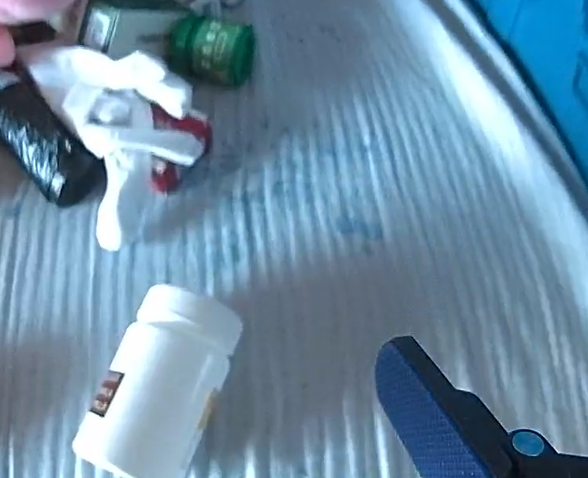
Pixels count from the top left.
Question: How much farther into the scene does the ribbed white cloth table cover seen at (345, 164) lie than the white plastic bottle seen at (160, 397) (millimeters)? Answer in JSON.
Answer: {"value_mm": 105}

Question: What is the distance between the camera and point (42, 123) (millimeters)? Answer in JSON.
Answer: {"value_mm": 230}

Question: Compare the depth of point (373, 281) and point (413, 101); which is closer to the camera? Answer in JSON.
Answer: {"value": "point (373, 281)"}

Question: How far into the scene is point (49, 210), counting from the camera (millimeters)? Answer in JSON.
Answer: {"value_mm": 247}

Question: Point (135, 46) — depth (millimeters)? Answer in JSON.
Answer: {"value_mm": 269}

